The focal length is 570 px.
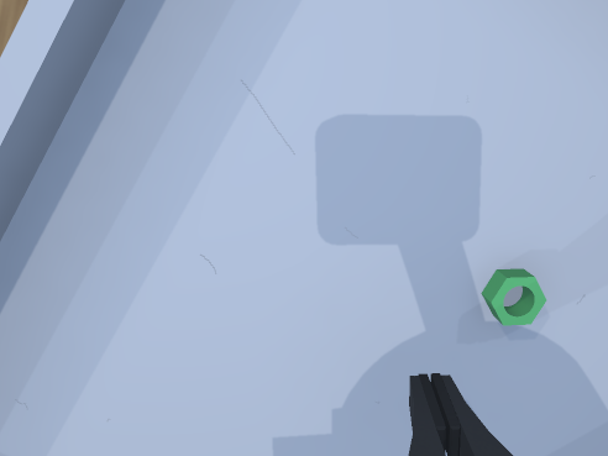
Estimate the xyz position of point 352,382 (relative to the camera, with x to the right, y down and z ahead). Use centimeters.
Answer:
(1.3, 4.1, 15.3)

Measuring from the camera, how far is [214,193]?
5.43 inches

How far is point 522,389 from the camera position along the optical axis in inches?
6.23

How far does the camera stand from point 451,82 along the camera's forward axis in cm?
13.6

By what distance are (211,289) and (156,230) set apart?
0.02 metres

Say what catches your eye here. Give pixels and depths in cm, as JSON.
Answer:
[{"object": "nut", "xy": [525, 302], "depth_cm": 14.8}, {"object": "tray", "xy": [337, 205], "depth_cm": 14.1}]

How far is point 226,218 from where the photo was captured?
14.0 centimetres

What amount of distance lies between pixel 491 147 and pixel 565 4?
3.8 cm

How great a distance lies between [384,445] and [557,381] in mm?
51

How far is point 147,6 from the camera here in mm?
126

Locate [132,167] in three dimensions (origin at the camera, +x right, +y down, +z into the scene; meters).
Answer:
(-0.040, -0.014, 0.135)

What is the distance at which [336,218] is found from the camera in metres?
0.14

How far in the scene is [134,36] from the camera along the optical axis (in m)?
0.13

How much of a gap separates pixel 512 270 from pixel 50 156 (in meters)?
0.12

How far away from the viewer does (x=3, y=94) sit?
0.331 ft
